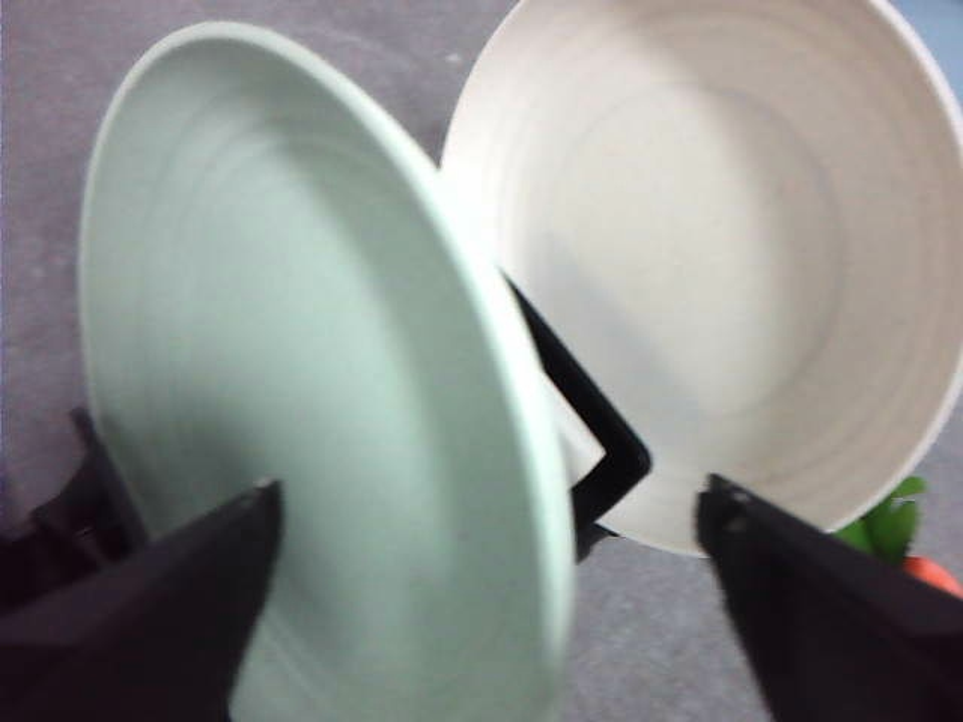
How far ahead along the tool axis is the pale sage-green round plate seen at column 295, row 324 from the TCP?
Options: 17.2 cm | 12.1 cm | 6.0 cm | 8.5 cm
6.0 cm
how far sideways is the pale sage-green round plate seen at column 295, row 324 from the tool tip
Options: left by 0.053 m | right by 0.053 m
left by 0.053 m
